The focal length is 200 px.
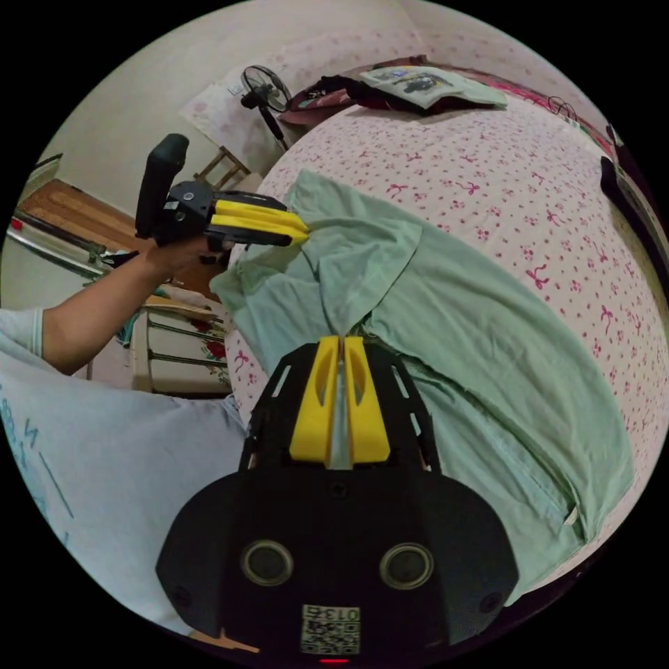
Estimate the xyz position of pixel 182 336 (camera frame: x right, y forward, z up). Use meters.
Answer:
(-0.524, 0.552, 0.013)

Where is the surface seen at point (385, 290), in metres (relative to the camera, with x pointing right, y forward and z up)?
(0.047, 0.181, 0.048)

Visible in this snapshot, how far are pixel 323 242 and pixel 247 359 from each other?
0.182 metres

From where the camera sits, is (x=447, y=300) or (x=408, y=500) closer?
(x=408, y=500)

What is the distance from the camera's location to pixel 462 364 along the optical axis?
148 millimetres

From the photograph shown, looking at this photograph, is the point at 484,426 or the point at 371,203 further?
the point at 371,203

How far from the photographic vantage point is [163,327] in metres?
0.493

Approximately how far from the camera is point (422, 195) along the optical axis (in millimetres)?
193

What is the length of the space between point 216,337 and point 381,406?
0.798 meters

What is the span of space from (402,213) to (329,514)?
0.869 ft

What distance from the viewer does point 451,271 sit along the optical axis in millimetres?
166

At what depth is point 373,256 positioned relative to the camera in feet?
0.628

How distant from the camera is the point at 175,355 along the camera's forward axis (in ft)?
1.593

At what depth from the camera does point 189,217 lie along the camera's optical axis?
14.0cm

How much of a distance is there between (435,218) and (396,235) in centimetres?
5.8

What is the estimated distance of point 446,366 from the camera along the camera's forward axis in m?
0.153

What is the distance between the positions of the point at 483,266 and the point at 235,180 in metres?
1.728

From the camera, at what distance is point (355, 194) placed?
0.764 feet

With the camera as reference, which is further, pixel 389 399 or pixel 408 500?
pixel 389 399

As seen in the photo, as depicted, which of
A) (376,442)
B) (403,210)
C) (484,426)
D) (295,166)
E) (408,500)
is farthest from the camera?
(295,166)

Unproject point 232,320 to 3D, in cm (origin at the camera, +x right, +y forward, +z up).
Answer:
(-15.9, 27.7, 3.1)

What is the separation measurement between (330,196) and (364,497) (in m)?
0.334

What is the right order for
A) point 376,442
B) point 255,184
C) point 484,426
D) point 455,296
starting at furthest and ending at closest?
point 255,184 → point 455,296 → point 484,426 → point 376,442
